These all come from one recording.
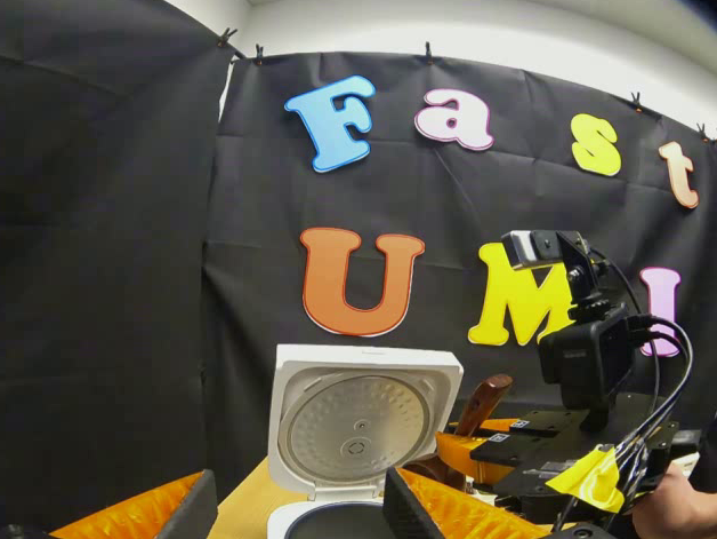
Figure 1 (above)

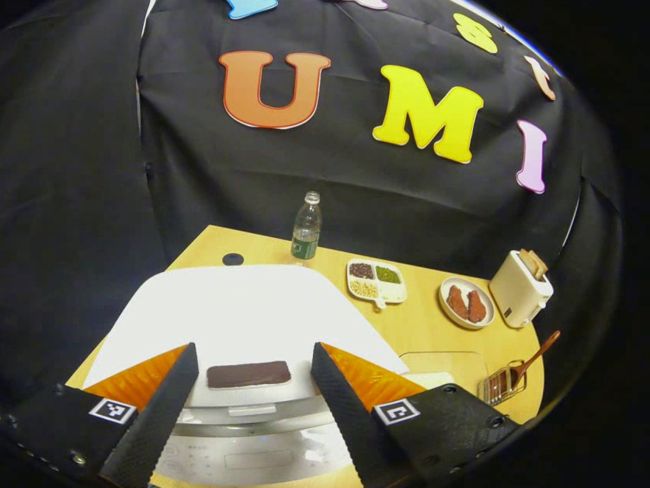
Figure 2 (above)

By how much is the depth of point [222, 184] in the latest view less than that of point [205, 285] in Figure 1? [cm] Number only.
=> 23.3
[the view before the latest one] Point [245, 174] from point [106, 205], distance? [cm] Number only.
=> 39.7
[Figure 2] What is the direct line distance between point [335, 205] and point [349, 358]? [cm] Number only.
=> 61.1
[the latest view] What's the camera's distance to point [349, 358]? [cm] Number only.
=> 13.3
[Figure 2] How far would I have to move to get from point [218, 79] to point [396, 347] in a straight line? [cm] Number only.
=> 85.1
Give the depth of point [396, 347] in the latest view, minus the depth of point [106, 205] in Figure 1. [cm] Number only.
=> -20.2
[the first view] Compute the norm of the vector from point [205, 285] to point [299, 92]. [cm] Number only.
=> 68.9
